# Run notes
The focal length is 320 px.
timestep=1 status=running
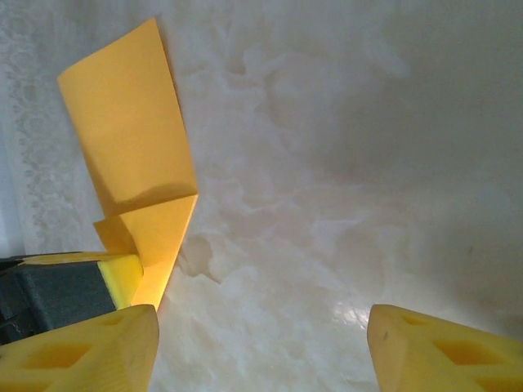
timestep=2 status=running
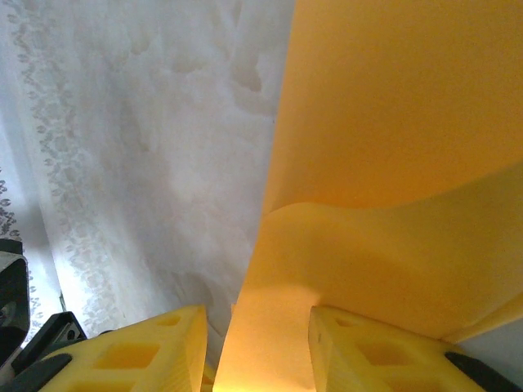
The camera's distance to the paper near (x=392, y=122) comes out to 6.5 cm.
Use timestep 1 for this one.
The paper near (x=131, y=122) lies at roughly 21.1 cm from the camera.
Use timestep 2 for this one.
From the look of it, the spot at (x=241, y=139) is 10.3 cm from the camera.
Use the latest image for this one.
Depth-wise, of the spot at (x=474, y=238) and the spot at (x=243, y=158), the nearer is the spot at (x=474, y=238).
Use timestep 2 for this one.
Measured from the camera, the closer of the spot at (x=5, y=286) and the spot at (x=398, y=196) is the spot at (x=398, y=196).
